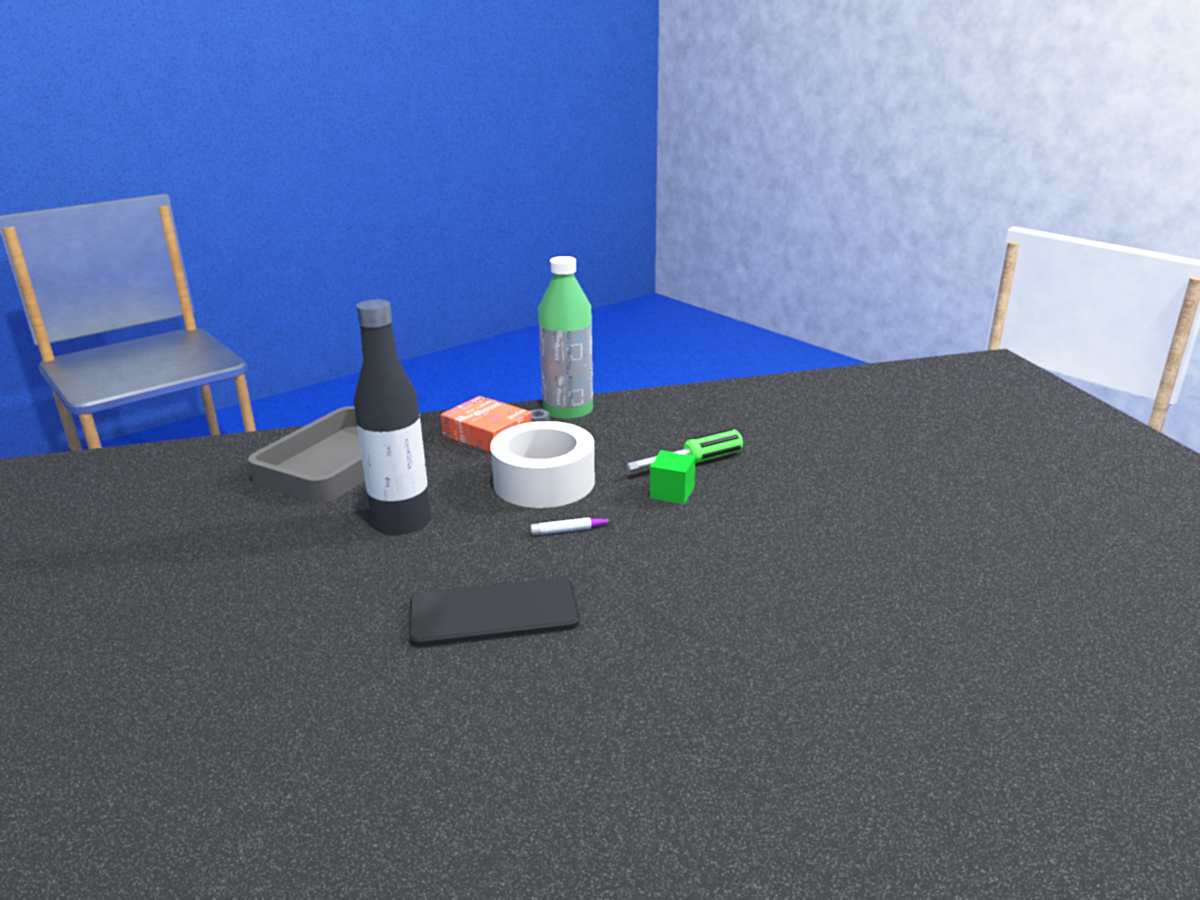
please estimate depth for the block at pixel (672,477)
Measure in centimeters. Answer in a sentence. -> It's about 95.4 cm away.
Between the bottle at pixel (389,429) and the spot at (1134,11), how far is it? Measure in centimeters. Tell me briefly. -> Around 268.8 cm, point to point.
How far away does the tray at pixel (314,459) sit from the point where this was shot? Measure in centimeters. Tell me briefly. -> Somewhere near 106.0 cm.
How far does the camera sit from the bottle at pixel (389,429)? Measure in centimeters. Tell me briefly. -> Depth: 86.3 cm.
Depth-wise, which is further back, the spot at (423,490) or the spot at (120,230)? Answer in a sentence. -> That would be the spot at (120,230).
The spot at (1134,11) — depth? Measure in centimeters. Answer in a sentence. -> It's 255.8 cm away.
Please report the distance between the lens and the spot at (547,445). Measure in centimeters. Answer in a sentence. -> The spot at (547,445) sits about 103.1 cm away.
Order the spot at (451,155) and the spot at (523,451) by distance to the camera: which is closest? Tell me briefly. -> the spot at (523,451)
